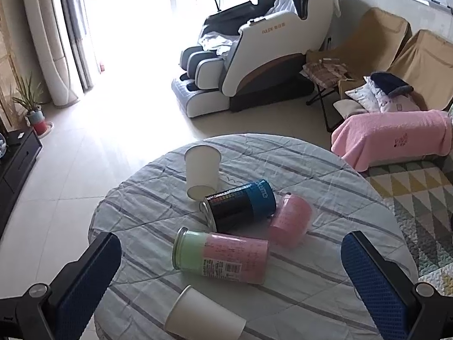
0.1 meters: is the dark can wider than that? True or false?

False.

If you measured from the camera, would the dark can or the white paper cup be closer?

The white paper cup.

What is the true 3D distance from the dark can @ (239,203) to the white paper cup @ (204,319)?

0.190 meters.

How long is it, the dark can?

0.115 meters.

